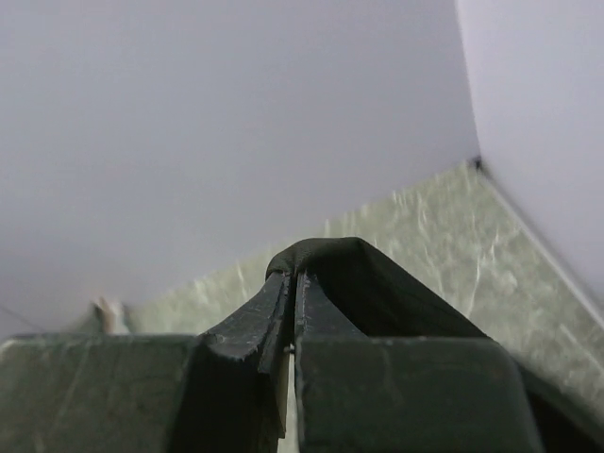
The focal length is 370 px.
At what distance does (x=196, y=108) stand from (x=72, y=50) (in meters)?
0.196

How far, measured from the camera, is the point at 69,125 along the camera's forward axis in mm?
633

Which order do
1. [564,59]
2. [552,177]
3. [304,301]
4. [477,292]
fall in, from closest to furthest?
[304,301] < [564,59] < [552,177] < [477,292]

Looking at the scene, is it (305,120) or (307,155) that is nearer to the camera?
(305,120)

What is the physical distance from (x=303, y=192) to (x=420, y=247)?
267mm

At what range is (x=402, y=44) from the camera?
621 millimetres

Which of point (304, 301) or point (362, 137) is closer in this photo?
point (304, 301)

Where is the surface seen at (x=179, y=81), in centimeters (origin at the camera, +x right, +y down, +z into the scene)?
(-21.5, -23.7, 61.2)

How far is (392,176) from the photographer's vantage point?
804 mm

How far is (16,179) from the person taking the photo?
0.688m

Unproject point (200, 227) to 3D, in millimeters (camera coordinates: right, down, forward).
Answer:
(-242, 7, 825)

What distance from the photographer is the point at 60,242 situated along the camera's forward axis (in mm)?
799

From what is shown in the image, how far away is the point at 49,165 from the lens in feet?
2.224

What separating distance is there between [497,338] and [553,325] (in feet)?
0.253

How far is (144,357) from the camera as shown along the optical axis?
0.033 m

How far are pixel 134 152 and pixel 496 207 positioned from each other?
68.3 centimetres

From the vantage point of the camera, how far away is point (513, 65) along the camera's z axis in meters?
0.502

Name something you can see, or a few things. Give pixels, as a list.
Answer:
- black cloth (377,282)
